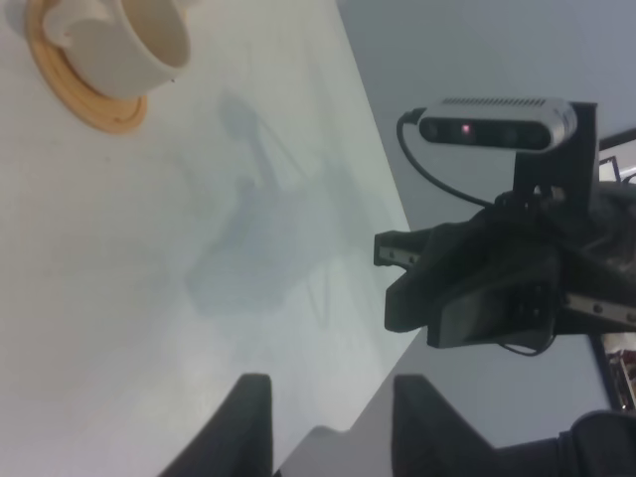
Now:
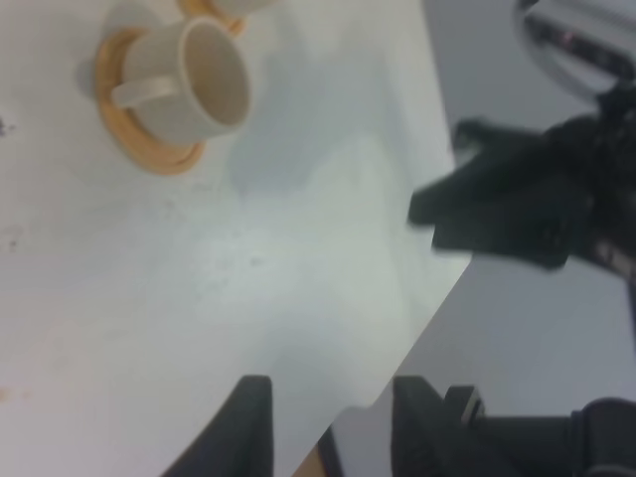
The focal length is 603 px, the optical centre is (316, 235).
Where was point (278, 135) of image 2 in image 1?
[229, 133]
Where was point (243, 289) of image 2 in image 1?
[200, 270]
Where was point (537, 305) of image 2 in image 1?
[516, 359]
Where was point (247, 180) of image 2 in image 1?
[198, 164]
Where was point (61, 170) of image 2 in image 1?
out of view
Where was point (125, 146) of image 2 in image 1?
[60, 89]
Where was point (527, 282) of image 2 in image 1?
hidden
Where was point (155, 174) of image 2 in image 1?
[94, 126]
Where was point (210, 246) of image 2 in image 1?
[159, 215]
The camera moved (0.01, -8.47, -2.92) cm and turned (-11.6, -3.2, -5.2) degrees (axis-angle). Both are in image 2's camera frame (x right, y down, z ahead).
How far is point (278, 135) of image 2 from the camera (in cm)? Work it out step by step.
In image 1: (229, 133)
Lens distortion: small
With the camera's turn undone = (229, 133) rotated by (11.6, 3.2, 5.2) degrees = (275, -4)
Parallax in y = -4 - 135 = -139 px
Pixels from centre = -4 - 235 = -239 px
Depth = (focal length × move down - pixels from centre × move ahead) / parallax = (603 × (-8.47) - (-239) × (-2.92)) / (-139) = (-5107.41 - 697.88) / (-139) = -5805.29 / (-139) = 41.8 cm
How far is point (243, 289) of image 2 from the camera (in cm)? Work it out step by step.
In image 1: (200, 270)
Lens distortion: small
With the camera's turn undone = (200, 270) rotated by (11.6, 3.2, 5.2) degrees = (237, 138)
Parallax in y = 138 - 289 = -151 px
Pixels from centre = 138 - 235 = -97 px
Depth = (focal length × move down - pixels from centre × move ahead) / parallax = (603 × (-8.47) - (-97) × (-2.92)) / (-151) = (-5107.41 - 283.24) / (-151) = -5390.65 / (-151) = 35.7 cm
